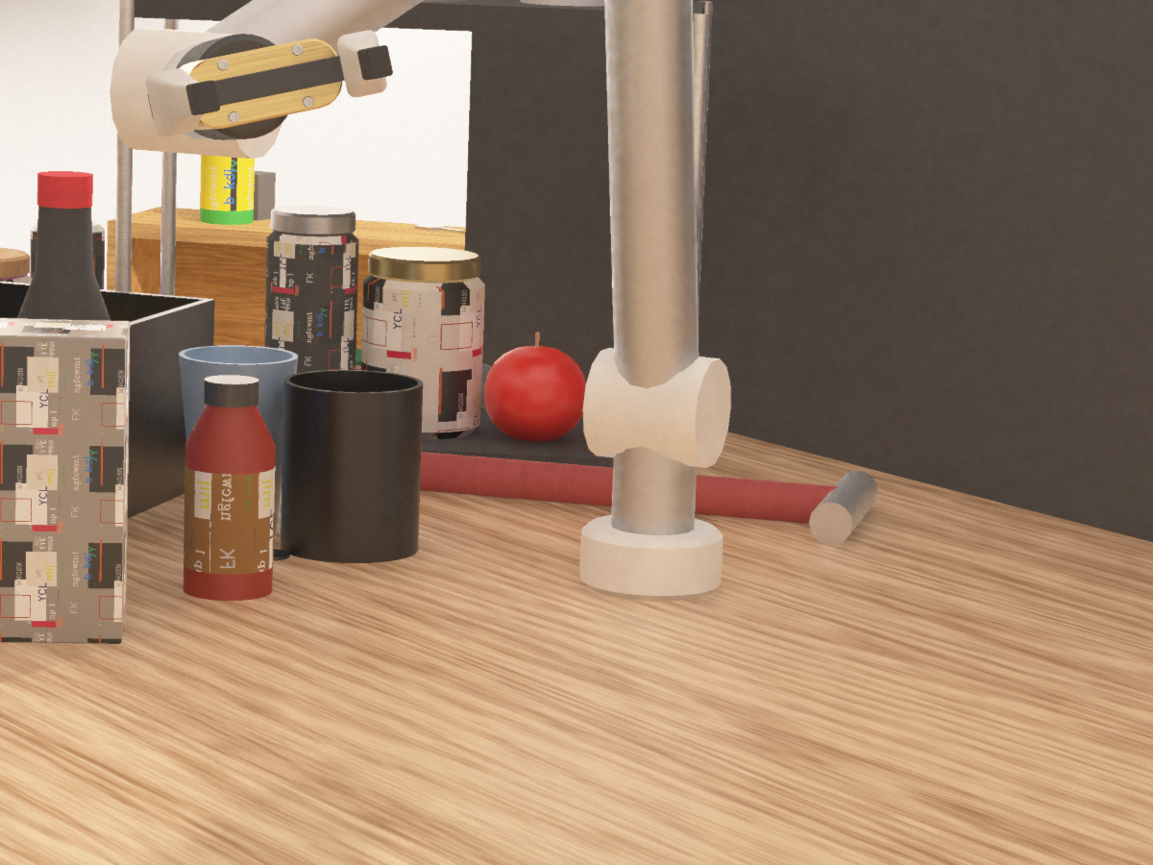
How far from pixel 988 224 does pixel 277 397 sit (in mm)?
502

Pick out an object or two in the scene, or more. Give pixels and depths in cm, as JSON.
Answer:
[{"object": "mug", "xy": [351, 465], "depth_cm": 188.5}, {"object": "jar", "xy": [312, 285], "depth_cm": 219.4}]

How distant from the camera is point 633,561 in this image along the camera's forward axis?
1.82 meters

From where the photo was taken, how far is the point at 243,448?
70.09 inches

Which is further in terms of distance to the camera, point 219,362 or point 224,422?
point 219,362

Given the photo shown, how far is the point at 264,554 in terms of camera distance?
180.0 cm

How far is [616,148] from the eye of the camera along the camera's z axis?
70.18 inches

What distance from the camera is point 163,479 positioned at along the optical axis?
2041mm

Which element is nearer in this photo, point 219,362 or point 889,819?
point 889,819

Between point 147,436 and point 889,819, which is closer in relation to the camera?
point 889,819

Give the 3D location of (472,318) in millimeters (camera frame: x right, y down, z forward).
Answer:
(-70, -77, 2193)

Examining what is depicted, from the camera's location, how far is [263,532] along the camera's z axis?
1797 mm

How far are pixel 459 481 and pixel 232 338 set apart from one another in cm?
156.4

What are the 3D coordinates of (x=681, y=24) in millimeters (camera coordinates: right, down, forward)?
(57, -220, 1756)

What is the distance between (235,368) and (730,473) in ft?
1.40

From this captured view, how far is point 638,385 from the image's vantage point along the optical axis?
5.976 feet

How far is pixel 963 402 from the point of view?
7.105 feet

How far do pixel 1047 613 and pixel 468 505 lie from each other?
1.357ft
